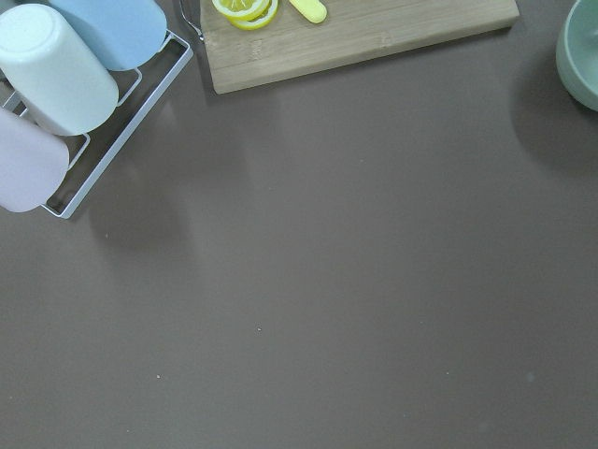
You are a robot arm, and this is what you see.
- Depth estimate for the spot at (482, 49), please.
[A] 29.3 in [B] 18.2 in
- [B]
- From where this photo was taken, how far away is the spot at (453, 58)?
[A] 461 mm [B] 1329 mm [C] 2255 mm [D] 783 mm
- [A]
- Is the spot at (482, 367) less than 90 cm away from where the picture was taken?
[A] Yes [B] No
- [A]
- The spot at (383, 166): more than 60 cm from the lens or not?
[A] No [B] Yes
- [A]
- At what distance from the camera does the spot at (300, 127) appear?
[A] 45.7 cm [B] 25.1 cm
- [A]
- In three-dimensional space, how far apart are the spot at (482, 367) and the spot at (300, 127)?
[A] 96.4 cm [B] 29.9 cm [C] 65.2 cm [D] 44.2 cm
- [B]
